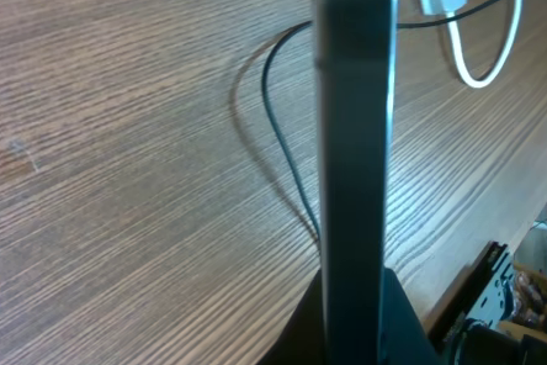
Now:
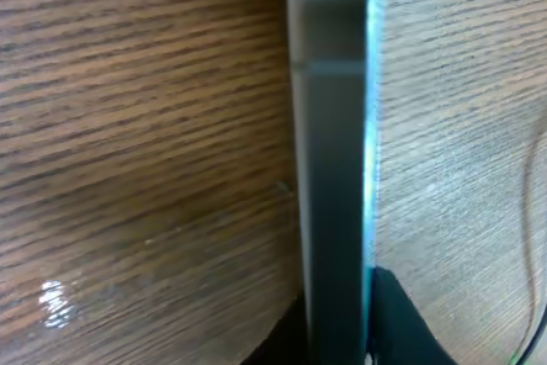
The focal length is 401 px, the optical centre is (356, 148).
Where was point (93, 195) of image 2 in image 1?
out of view
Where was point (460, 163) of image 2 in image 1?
[171, 123]
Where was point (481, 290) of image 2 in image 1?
[254, 215]
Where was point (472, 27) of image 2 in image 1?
[133, 42]
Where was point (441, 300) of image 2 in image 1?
[212, 223]
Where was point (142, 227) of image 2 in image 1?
out of view
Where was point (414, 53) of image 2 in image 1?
[91, 63]
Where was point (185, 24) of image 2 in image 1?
out of view
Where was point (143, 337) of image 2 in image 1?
out of view
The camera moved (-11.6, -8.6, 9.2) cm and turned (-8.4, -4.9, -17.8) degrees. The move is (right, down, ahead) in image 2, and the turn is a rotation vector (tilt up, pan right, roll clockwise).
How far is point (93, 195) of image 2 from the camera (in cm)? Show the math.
In image 1: out of view, so can't triangulate
Depth by eye ≈ 8.1 cm
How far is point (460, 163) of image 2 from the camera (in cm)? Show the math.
In image 1: (171, 123)
Lens distortion: small
Corrected for the turn = (171, 123) rotated by (8.4, 4.9, 17.8) degrees = (231, 15)
Disparity in x = 231 - 460 = -229 px
Pixels from centre = 231 - 356 = -125 px
Depth = (focal length · move right - pixels from centre · move ahead) / disparity = (401 · (-11.6) - (-125) · 9.2) / (-229) = (-4651.6 - (-1150)) / (-229) = -3501.6 / (-229) = 15.3 cm
